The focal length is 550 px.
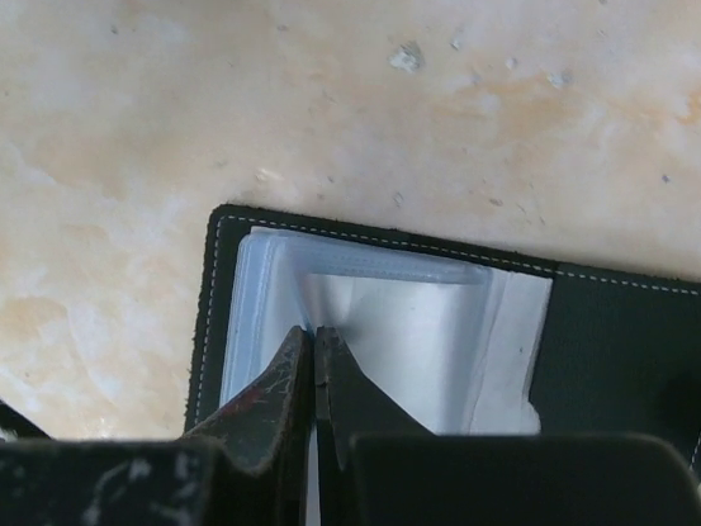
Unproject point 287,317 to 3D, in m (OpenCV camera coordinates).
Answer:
(-0.019, 0.016, 0.159)

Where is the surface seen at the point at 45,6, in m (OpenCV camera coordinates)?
(-0.087, -0.073, 0.152)

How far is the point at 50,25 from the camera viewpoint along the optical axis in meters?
0.15

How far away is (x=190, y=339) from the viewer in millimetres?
171

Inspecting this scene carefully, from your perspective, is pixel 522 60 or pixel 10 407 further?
pixel 10 407

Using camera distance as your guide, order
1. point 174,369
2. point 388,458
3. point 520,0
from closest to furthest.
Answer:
point 388,458
point 520,0
point 174,369

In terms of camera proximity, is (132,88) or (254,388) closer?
(254,388)

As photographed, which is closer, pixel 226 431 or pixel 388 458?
pixel 388 458

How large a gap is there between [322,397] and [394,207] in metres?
0.08

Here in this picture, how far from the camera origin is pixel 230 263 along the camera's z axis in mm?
164

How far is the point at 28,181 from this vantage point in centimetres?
16.2

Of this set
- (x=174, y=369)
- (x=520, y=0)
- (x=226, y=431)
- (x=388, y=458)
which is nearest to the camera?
(x=388, y=458)

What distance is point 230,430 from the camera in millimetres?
79

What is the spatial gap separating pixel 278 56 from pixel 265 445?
116 mm

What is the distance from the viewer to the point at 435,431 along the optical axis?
0.17 metres

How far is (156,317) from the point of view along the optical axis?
6.67 inches

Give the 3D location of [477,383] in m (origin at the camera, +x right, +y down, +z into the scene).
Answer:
(0.038, 0.036, 0.167)

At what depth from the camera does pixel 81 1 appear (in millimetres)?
152

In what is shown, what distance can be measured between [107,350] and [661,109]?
0.18 meters

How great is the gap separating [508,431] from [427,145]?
93 mm

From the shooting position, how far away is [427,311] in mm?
159

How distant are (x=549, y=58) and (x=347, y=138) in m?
0.06

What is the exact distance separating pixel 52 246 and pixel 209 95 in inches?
2.67
